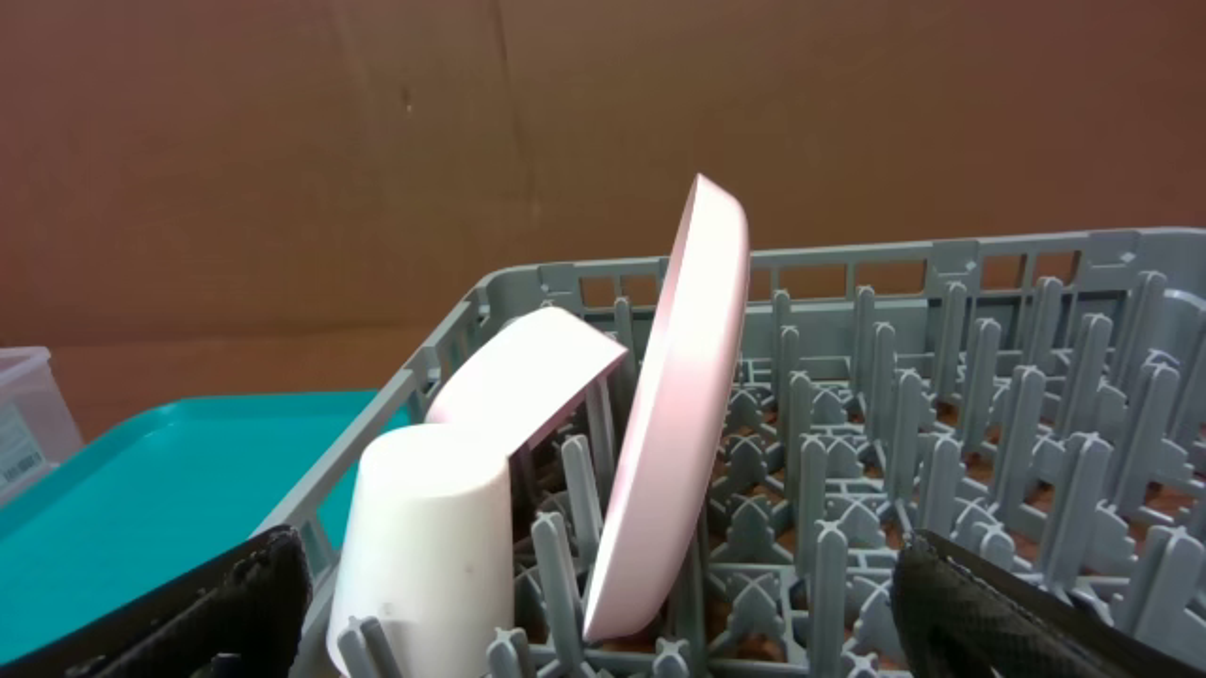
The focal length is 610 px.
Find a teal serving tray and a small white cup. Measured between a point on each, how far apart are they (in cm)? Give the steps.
Teal serving tray: at (164, 492), depth ≈ 44.1 cm
Small white cup: at (424, 564), depth ≈ 21.8 cm
Difference in the image plane ≈ 25.5 cm
Depth difference = 44.1 - 21.8 = 22.3 cm
Total distance = √(difference in the image plane² + depth difference²) = √(25.5² + 22.3²) = 33.9 cm
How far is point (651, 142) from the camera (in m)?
0.544
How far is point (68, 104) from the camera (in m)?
0.621
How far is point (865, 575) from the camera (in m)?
0.287
